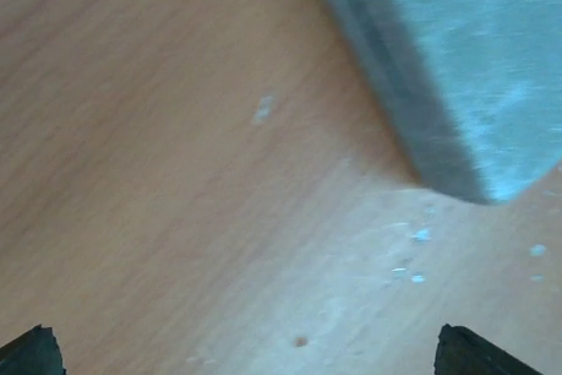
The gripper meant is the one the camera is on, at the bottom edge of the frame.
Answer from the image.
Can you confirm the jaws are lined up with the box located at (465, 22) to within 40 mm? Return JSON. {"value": false}
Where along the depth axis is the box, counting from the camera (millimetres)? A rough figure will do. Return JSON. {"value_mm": 135}
